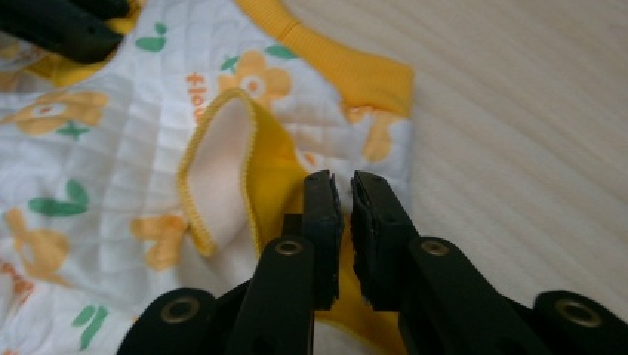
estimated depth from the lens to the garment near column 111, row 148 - 11.2 cm
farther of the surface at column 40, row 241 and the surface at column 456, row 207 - the surface at column 456, row 207
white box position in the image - not in frame
